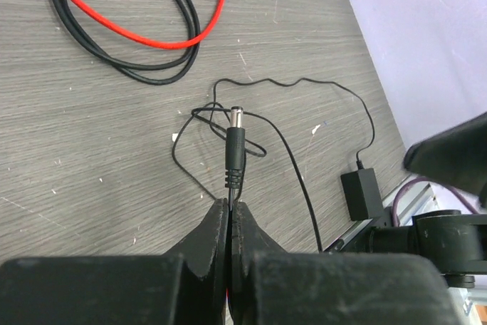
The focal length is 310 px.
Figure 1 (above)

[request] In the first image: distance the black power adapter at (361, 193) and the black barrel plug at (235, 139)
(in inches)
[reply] Approximately 14.0in.
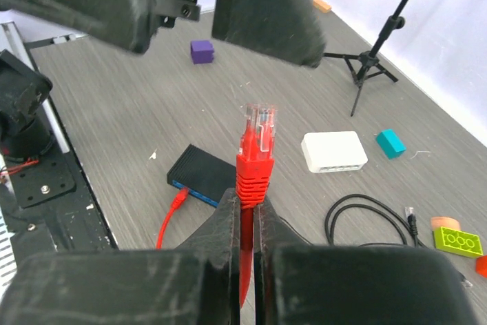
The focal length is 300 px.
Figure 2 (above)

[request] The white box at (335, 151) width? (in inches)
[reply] Approximately 2.9in.
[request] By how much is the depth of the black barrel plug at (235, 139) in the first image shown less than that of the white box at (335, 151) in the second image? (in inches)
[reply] 15.0in.
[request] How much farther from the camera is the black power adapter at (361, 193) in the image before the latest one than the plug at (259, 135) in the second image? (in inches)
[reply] 12.6in.
